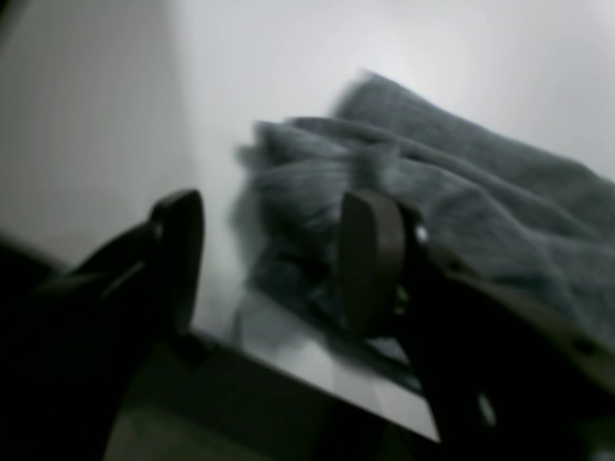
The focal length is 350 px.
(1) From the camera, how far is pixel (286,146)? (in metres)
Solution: 0.173 metres
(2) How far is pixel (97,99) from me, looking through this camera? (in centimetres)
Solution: 17.3 centimetres
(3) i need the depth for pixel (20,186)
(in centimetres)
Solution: 17.2 centimetres
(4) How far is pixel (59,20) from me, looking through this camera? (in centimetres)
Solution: 16.8 centimetres
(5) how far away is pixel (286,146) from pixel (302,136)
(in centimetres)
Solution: 0.9 centimetres
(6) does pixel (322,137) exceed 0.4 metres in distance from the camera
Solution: no
